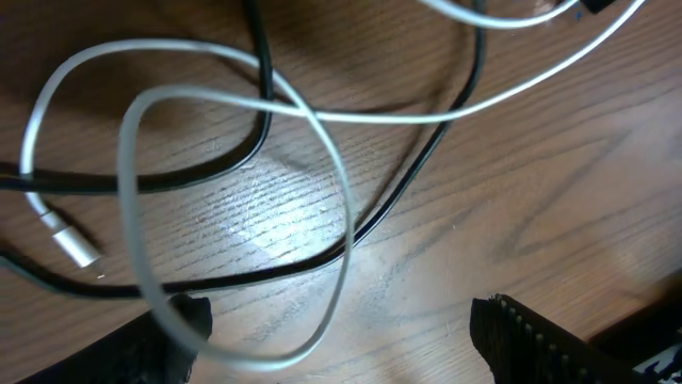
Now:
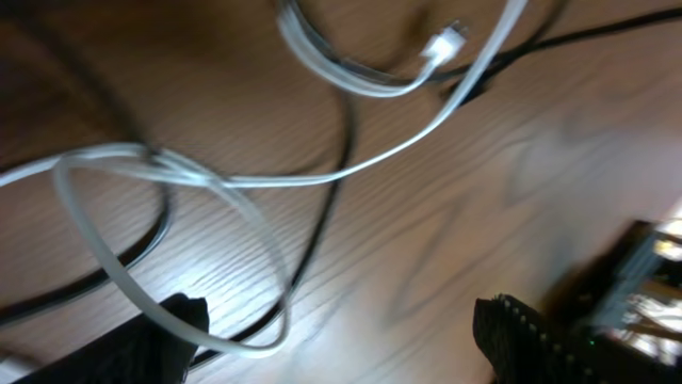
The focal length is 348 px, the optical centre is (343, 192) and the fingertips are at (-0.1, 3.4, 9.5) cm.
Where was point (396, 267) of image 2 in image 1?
[524, 198]
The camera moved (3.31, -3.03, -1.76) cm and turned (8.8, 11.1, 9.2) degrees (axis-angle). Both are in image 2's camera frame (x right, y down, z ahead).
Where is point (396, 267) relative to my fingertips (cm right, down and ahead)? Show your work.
Same point in image 1: (524, 198)
Lens distortion: small
Without the rotation = (524, 198) rotated by (-8.8, -11.1, -9.2) degrees = (449, 227)
Parallax in x = 449 - 396 = 53 px
Pixels from centre = 449 - 343 = 106 px
Depth = (focal length · move right - pixels from centre · move ahead) / parallax = (348 · 3.31 - 106 · (-1.76)) / 53 = (1151.88 - (-186.56)) / 53 = 1338.44 / 53 = 25.3 cm
Right of the camera = (x - centre x) · depth / focal length = (396 - 343) · 25.3 / 348 = 3.9 cm
Down from the camera = (y - centre y) · depth / focal length = (267 - 192) · 25.3 / 348 = 5.5 cm
From the fingertips = (right, down, depth) - fingertips = (3.9, 5.5, 25.3) - (-0.1, 3.4, 9.5) = (4.0, 2.1, 15.8) cm
Would the fingertips close on that exact spot? no
